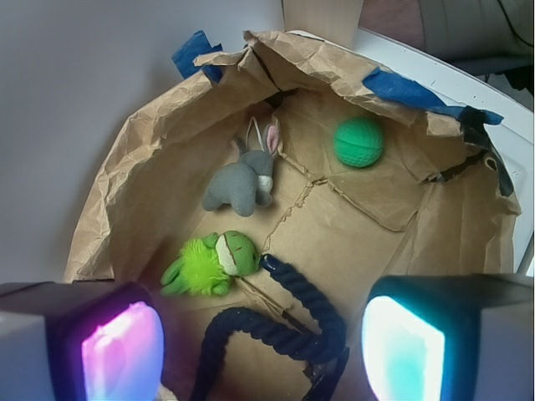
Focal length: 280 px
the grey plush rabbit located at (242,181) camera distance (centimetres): 20.9
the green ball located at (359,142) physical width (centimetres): 3.8
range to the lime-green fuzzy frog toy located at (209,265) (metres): 0.209
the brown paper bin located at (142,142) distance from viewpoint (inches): 7.4
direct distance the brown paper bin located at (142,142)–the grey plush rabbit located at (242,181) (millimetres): 75
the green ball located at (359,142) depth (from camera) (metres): 0.212
